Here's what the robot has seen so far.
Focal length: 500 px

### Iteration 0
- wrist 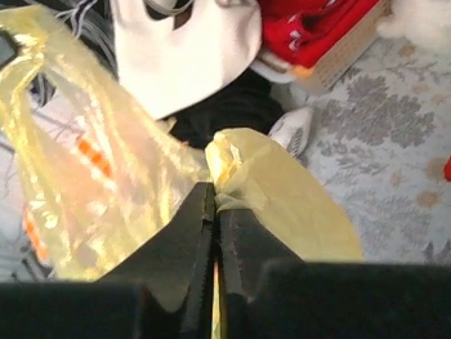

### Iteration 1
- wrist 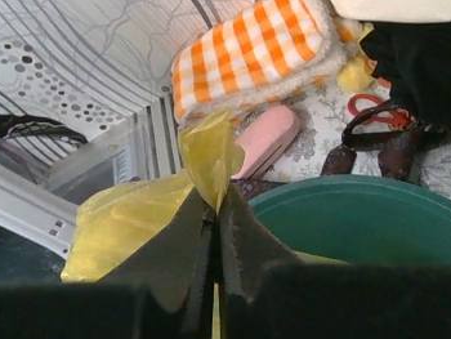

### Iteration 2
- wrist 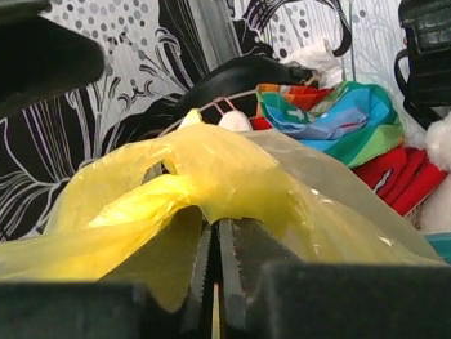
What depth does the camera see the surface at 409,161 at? About 60.6 cm.
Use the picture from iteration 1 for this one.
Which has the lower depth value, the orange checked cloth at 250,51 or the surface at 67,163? It's the orange checked cloth at 250,51.
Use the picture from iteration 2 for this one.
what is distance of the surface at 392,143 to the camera About 65.1 cm.
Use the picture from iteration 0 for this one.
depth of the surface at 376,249 Depth: 58.6 cm.
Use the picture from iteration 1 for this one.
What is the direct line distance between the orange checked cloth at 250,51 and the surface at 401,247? ~45.0 cm
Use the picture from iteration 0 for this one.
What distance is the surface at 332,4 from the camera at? It's 60.9 cm away.
